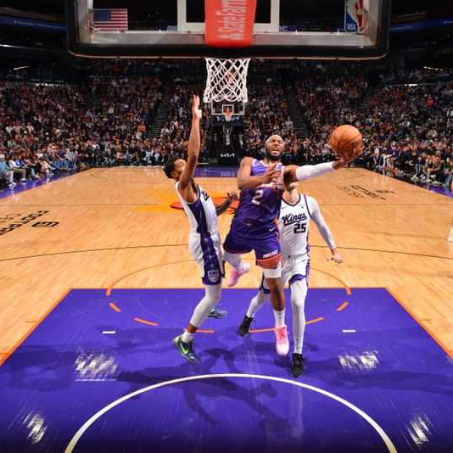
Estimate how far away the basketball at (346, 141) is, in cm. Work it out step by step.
Edge pixels: (346, 124), (346, 158)
Real size: about 26.9 cm
Size in pixels = 158 - 124 = 34 px
Focal length: about 510 px
Depth = focal length * real size / size in pixels = 510 * 26.9 / 34 = 403.5 cm
